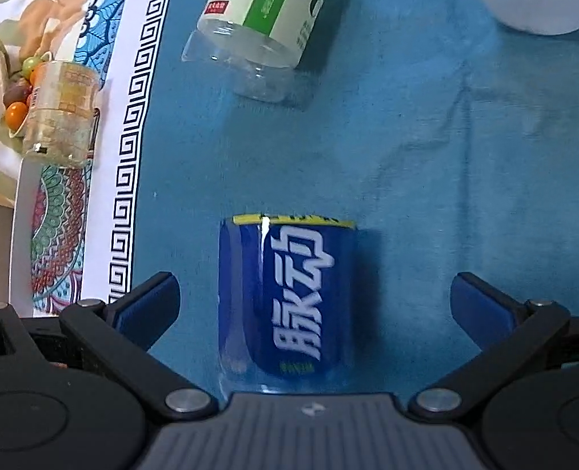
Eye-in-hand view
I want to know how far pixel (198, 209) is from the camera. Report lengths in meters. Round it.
0.28 meters

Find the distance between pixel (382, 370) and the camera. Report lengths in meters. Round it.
0.21 meters

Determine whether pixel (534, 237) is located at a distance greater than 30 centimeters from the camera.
No

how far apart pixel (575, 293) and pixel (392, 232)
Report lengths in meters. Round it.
0.10 meters

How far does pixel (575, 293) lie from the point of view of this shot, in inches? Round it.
7 inches

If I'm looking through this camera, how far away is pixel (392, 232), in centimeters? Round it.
21 centimeters

